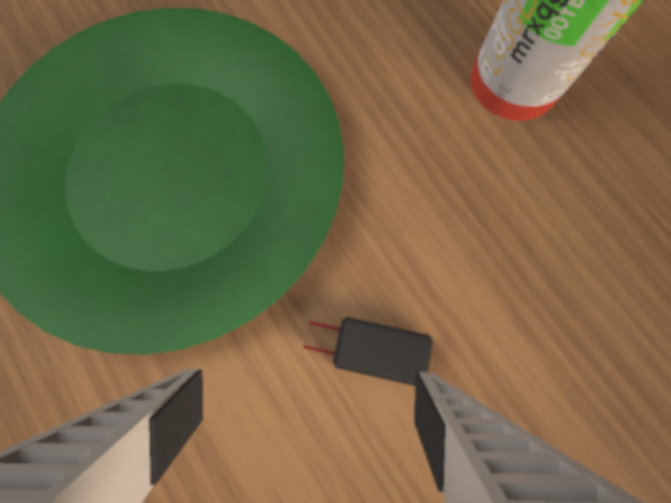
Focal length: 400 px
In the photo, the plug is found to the right of the gripper.
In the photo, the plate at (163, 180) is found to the left of the gripper.
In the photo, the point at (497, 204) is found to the right of the gripper.
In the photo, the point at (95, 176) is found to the left of the gripper.
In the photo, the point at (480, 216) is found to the right of the gripper.
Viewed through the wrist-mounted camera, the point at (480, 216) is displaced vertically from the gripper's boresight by 55 mm up.
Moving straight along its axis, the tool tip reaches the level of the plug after 82 mm.
